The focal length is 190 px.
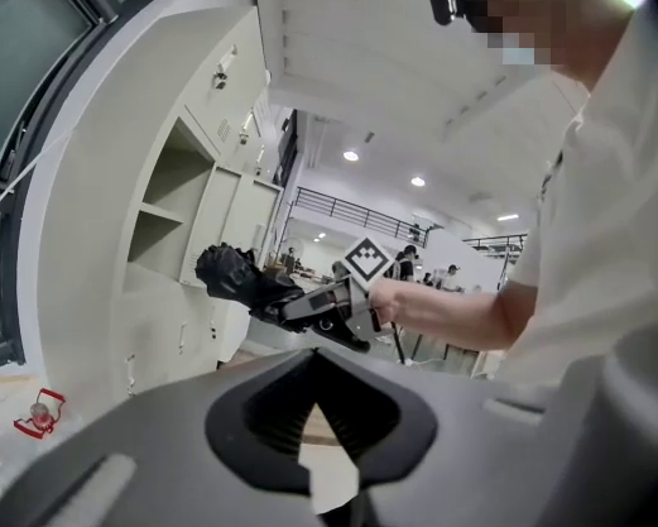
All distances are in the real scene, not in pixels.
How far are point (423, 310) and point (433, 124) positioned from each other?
2239 mm

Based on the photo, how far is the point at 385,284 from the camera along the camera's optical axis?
292 mm

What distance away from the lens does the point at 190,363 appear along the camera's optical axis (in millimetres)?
667

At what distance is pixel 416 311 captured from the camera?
0.965 ft

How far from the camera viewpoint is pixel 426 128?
168.5 centimetres

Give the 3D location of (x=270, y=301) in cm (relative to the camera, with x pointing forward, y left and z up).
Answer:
(29.2, 9.2, -6.1)

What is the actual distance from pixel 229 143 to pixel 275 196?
0.261m

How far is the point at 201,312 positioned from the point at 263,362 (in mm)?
832

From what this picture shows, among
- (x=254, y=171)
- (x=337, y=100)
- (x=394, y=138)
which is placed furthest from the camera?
(x=394, y=138)

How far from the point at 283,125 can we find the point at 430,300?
3135 mm

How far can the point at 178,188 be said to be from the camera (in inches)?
20.22

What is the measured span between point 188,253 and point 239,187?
0.279 meters

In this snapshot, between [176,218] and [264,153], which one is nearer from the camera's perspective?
[176,218]

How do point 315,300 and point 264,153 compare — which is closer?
point 315,300

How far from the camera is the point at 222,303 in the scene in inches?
38.09

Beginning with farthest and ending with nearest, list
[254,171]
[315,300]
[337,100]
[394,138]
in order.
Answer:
1. [394,138]
2. [337,100]
3. [254,171]
4. [315,300]

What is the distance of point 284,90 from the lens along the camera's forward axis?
149.1 cm

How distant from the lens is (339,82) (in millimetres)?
1453

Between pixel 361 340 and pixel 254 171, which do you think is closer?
pixel 361 340

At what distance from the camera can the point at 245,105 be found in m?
0.545

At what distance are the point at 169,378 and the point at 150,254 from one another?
46.7 cm

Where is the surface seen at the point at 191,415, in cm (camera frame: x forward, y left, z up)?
(4.0, 4.0, -4.7)

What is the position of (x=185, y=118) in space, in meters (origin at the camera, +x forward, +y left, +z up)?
(0.303, 0.329, 0.345)
